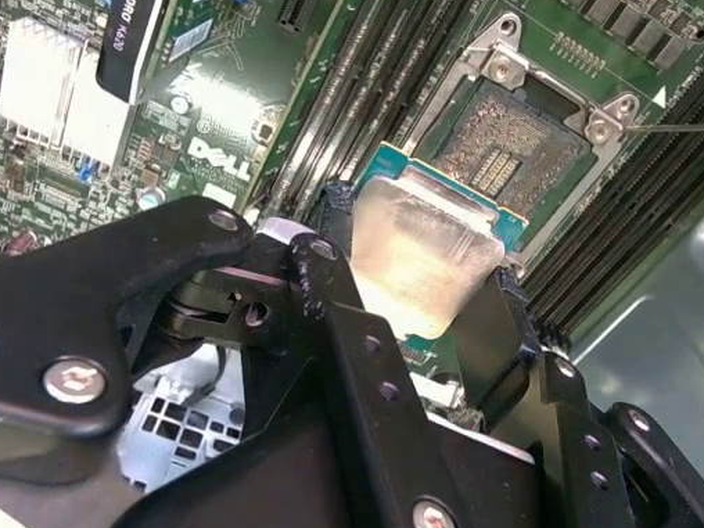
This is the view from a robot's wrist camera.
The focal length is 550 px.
Estimate the camera's range to the cpu at pixel (x=428, y=257).
Options: 14 cm | 7 cm
=> 14 cm
Which is farther away in this picture, point (x=556, y=103) or point (x=517, y=499)?
Options: point (x=517, y=499) | point (x=556, y=103)
=> point (x=556, y=103)
depth of point (x=356, y=388)
Options: 8 cm | 5 cm
=> 8 cm
